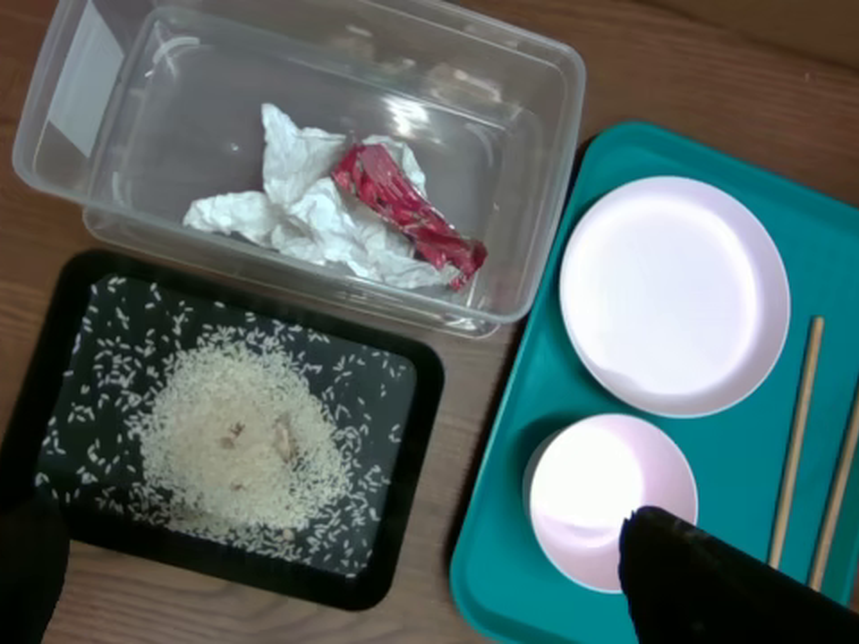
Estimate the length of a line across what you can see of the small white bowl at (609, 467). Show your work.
True size: about 12.8 cm
Opposite edges: (543, 550), (668, 438)
Apparent size = sqrt((668 - 543)^2 + (550 - 438)^2) = 168 px
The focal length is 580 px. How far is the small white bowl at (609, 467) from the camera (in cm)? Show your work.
Depth = focal length * true size / apparent size = 580 * 12.8 / 168 = 44.2 cm
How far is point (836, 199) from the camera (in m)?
0.479
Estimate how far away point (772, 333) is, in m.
0.457
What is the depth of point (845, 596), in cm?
45.1
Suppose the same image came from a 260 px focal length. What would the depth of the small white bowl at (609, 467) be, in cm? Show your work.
Depth = focal length * true size / apparent size = 260 * 12.8 / 168 = 19.8 cm
